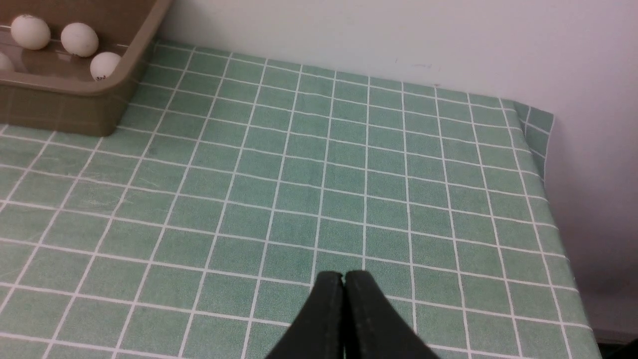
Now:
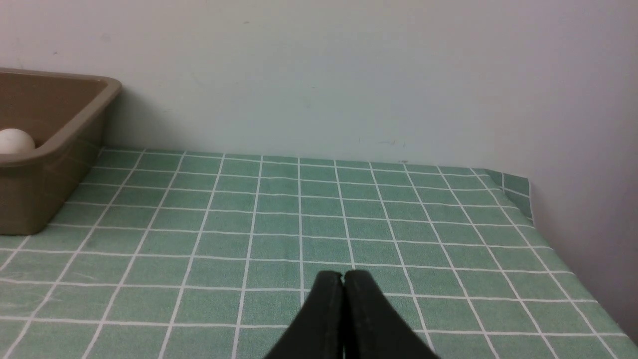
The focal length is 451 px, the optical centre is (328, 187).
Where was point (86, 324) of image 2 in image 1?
[153, 226]
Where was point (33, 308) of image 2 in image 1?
[112, 207]
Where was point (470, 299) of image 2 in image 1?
[456, 241]
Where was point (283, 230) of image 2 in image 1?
[311, 154]
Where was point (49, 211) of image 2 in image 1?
[117, 116]
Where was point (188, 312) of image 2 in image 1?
[229, 225]
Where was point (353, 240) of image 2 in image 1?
[369, 171]
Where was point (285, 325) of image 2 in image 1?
[302, 245]
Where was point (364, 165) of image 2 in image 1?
[396, 85]
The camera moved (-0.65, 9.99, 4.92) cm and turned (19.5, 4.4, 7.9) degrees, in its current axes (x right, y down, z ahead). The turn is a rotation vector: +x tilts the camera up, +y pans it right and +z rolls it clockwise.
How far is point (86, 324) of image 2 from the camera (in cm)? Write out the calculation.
Same point in image 1: (153, 226)
Lens distortion: small
Corrected for the turn = (153, 226) rotated by (-19.5, -4.4, -7.9) degrees = (110, 427)
Disparity in y = 427 - 324 = 103 px
Pixels from centre = 427 - 187 = 240 px
Depth = (focal length * move down - pixels from centre * move ahead) / disparity = (451 * 9.99 - 240 * 4.92) / 103 = (4505.49 - 1180.8) / 103 = 3324.69 / 103 = 32.3 cm
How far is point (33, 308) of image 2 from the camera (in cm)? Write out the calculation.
Same point in image 1: (112, 207)
Lens distortion: small
Corrected for the turn = (112, 207) rotated by (-19.5, -4.4, -7.9) degrees = (62, 412)
Disparity in y = 412 - 308 = 104 px
Pixels from centre = 412 - 187 = 225 px
Depth = (focal length * move down - pixels from centre * move ahead) / disparity = (451 * 9.99 - 225 * 4.92) / 104 = (4505.49 - 1107) / 104 = 3398.49 / 104 = 32.7 cm
